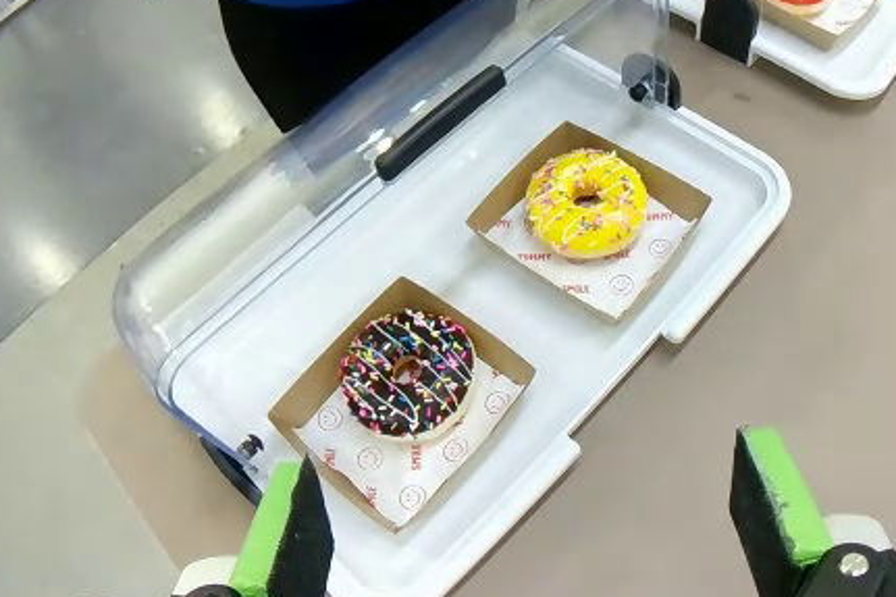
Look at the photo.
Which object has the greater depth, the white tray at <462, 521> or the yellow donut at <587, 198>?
The yellow donut.

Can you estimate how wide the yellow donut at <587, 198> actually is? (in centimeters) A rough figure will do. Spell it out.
Nine centimetres.

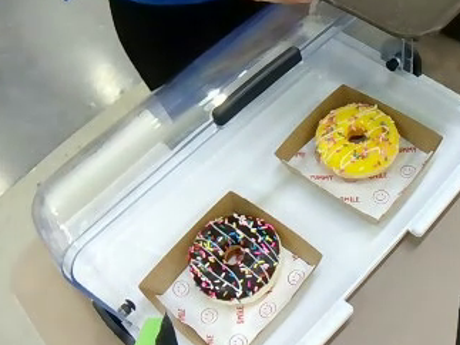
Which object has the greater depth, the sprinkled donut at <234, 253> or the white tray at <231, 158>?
The white tray.

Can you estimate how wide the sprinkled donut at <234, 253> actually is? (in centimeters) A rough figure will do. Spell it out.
Nine centimetres.

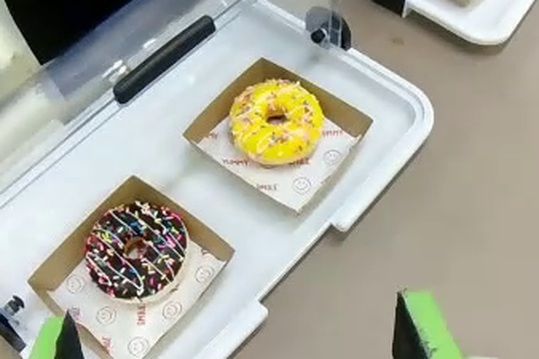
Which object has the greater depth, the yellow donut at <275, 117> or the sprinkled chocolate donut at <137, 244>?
The yellow donut.

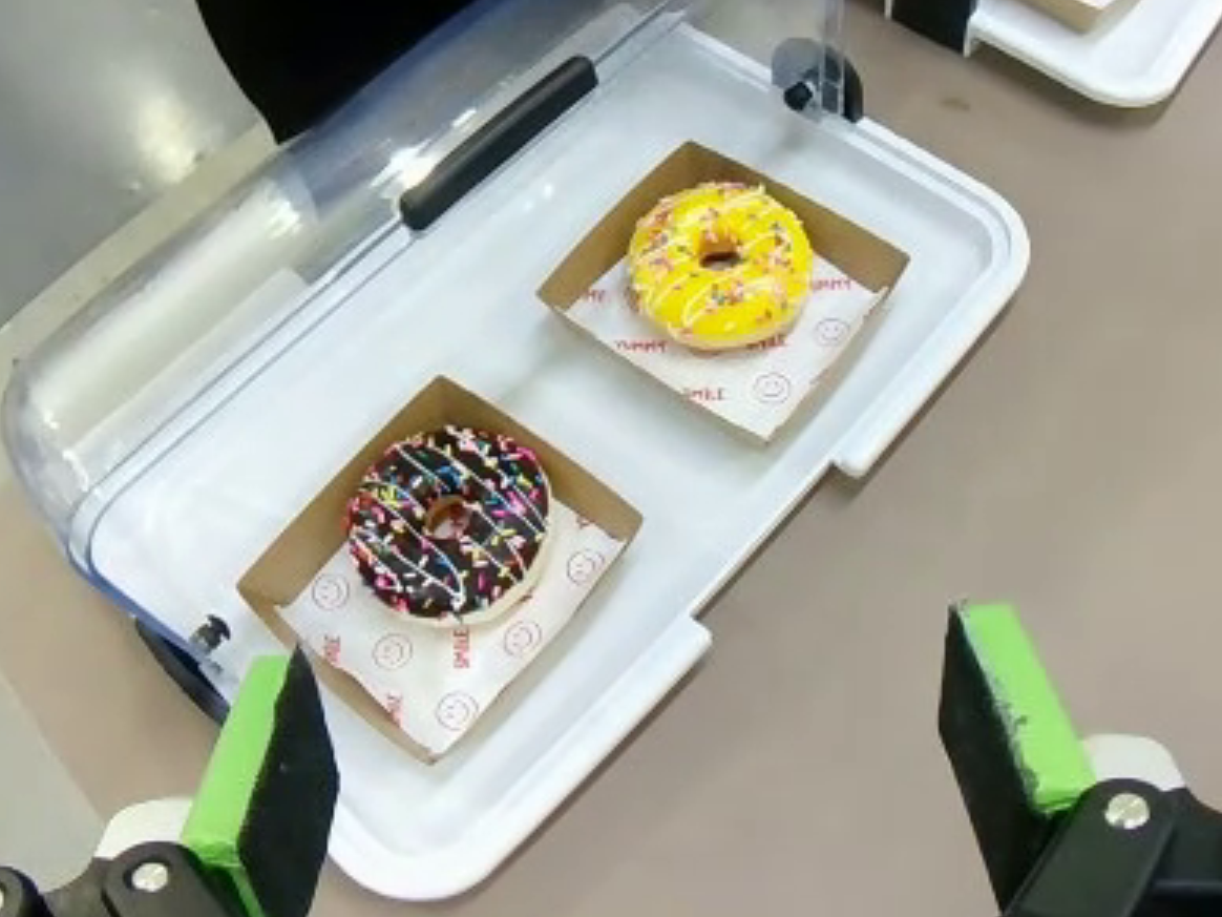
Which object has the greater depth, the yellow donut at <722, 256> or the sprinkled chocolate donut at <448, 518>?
The yellow donut.

